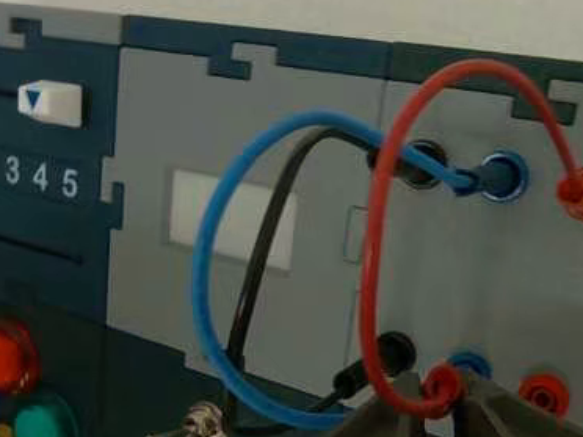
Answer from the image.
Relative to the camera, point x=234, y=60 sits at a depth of 21.7 centimeters.
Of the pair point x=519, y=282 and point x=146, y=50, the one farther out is point x=146, y=50.
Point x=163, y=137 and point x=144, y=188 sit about 1.9 centimeters from each other.
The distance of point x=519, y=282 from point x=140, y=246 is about 13.4 centimeters.
